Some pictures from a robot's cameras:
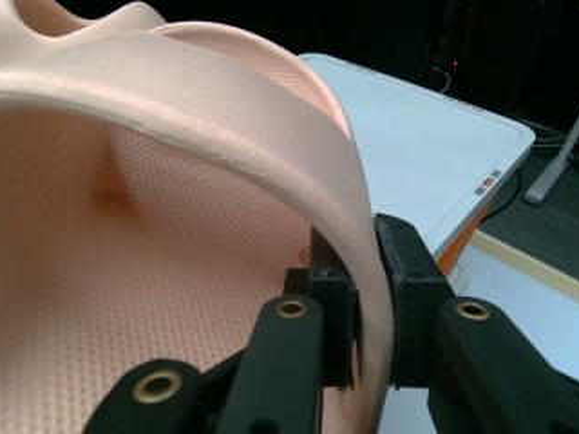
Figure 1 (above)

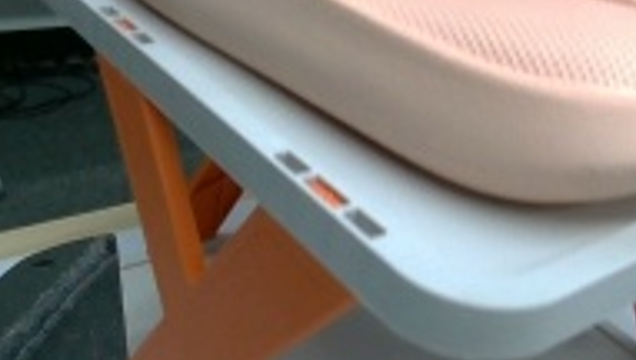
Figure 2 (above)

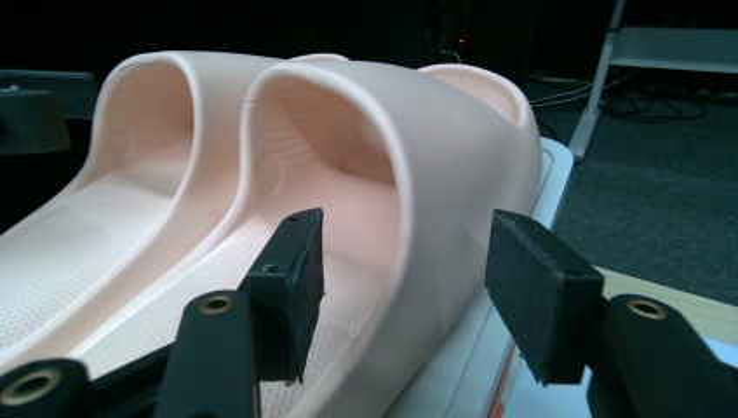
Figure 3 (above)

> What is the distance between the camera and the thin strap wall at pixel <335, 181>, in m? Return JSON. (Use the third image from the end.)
{"answer_m": 0.08}
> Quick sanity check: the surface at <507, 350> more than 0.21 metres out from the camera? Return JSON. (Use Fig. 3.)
{"answer": false}
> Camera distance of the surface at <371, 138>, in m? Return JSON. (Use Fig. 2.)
{"answer_m": 0.17}
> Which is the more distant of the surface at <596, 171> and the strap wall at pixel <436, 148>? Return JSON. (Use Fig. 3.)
{"answer": "surface at <596, 171>"}
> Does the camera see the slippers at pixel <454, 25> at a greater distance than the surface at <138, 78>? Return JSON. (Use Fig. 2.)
{"answer": false}
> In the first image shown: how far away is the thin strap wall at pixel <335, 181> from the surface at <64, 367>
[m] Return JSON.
{"answer_m": 0.11}
